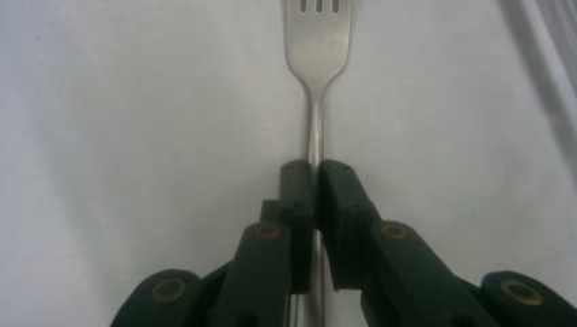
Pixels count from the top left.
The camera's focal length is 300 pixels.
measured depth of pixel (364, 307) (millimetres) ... 74
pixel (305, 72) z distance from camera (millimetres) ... 111
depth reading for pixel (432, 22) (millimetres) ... 110
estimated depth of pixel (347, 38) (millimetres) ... 110
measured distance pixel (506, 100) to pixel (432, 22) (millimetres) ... 41
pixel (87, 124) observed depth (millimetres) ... 112
